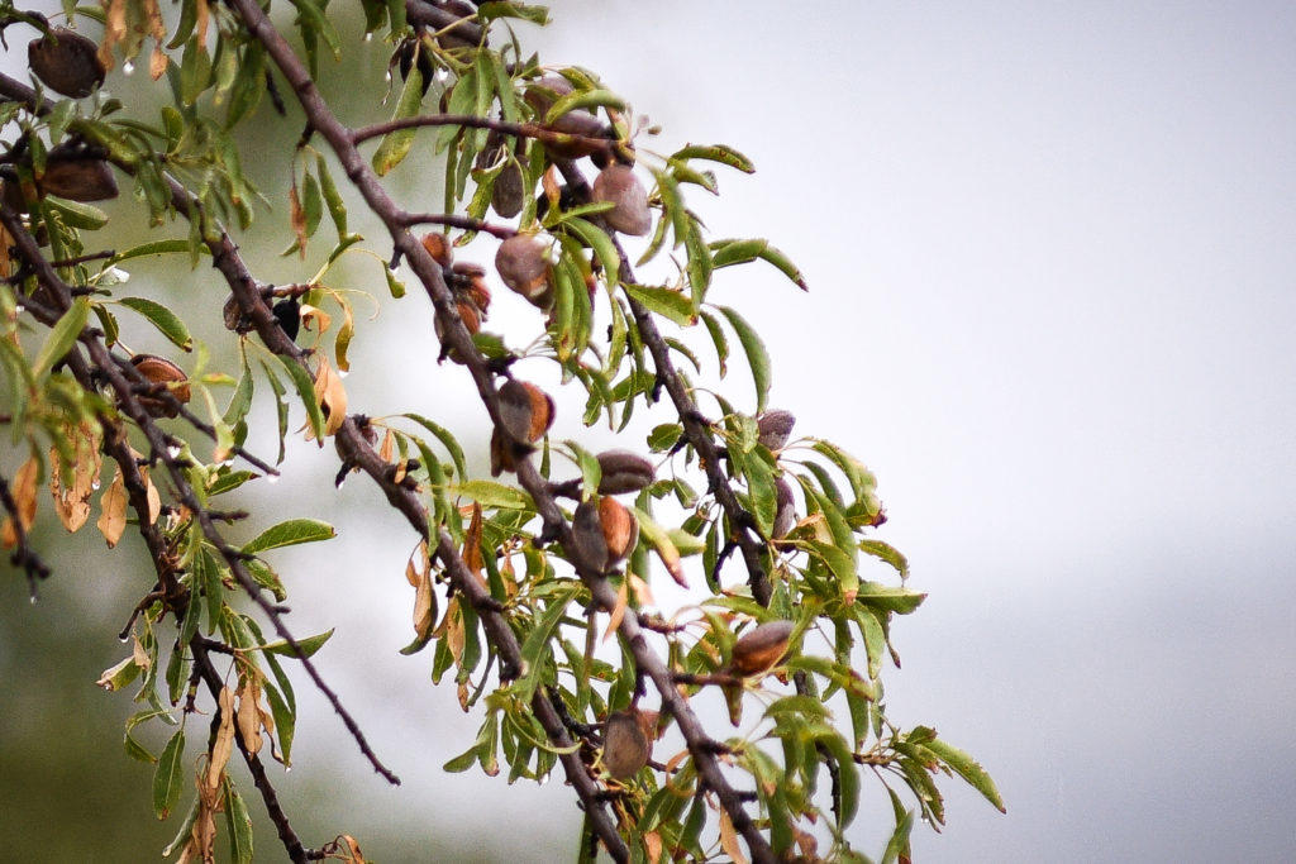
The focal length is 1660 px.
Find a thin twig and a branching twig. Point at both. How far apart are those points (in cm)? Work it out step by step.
Thin twig: at (456, 223), depth ~ 70.9 cm
Branching twig: at (686, 414), depth ~ 85.4 cm
Difference across the image ~ 12.9 cm
Depth difference = 85.4 - 70.9 = 14.5 cm
Straight-line distance = sqrt(difference across the image**2 + depth difference**2) = sqrt(12.9**2 + 14.5**2) = 19.4 cm
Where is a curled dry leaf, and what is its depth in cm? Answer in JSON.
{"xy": [222, 739], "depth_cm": 78.9}
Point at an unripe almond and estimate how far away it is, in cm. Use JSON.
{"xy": [79, 178], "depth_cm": 76.0}
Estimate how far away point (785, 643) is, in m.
0.72
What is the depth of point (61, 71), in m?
0.79
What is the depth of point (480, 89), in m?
0.76
